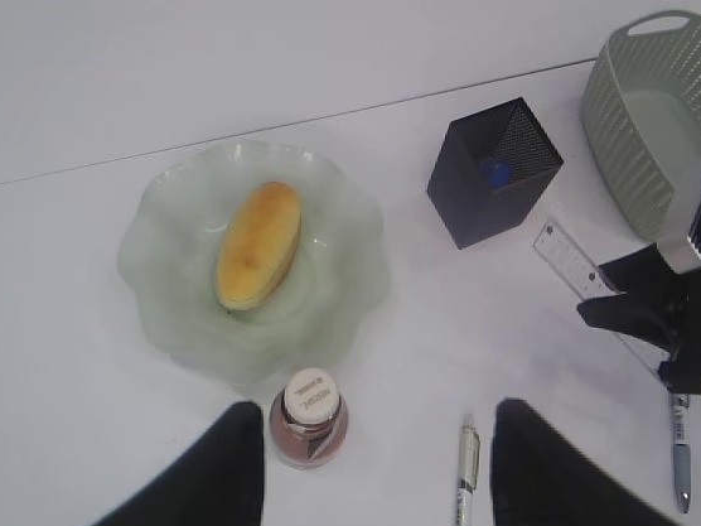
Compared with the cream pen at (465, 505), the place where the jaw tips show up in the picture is higher.
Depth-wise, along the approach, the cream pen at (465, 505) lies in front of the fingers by 298 mm.
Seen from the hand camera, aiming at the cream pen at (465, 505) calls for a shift down.
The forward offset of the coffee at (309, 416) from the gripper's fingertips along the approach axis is 204 mm.
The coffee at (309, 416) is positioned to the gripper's left.
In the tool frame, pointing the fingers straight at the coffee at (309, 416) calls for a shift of 37 mm left and 128 mm down.
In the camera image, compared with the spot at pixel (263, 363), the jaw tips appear lower.
